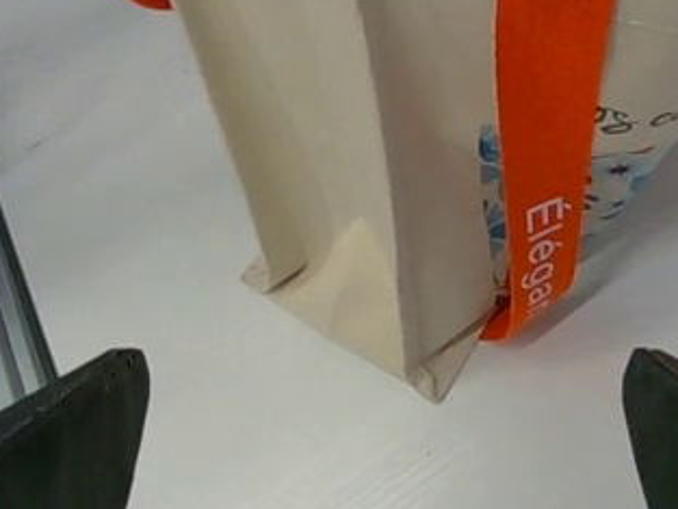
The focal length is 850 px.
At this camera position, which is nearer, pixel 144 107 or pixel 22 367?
pixel 22 367

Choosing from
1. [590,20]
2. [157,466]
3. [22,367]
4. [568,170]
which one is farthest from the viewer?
[22,367]

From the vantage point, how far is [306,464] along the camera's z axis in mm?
451

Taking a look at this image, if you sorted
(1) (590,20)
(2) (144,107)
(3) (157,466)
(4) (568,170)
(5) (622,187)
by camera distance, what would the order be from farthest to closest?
1. (2) (144,107)
2. (3) (157,466)
3. (5) (622,187)
4. (4) (568,170)
5. (1) (590,20)

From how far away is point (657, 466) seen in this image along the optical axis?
0.131 metres

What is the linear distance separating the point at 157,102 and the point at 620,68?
413 mm

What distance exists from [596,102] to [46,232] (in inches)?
16.68

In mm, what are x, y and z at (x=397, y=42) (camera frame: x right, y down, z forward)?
(22, -78, 313)

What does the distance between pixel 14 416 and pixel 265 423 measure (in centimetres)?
36.5

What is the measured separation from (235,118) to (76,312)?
0.689ft

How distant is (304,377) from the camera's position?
475 mm

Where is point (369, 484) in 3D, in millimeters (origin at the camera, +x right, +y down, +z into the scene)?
(16, 117, 433)

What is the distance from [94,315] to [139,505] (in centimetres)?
13.5

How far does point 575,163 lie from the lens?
13.41 inches

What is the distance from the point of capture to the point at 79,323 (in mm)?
554

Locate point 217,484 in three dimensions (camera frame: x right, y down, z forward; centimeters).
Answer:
(-6.5, 12.5, 46.4)

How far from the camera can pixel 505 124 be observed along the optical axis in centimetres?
32.0

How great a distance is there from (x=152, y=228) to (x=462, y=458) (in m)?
0.265

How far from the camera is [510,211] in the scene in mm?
352

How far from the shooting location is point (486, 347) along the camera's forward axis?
1.456ft

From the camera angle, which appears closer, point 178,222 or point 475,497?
point 475,497

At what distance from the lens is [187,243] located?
0.553 meters
